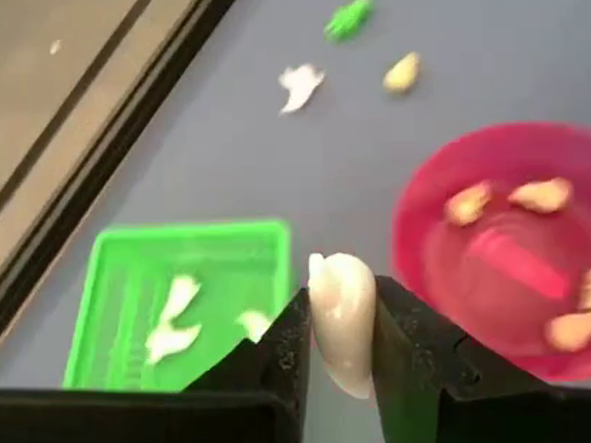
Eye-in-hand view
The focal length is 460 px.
est. distance the small white trinket located at (342, 321) to the spot at (564, 353): 0.166 m
the small white trinket located at (342, 321) distance from lens: 0.096 m
farther of the spot at (111, 332) and the spot at (325, 36): the spot at (325, 36)
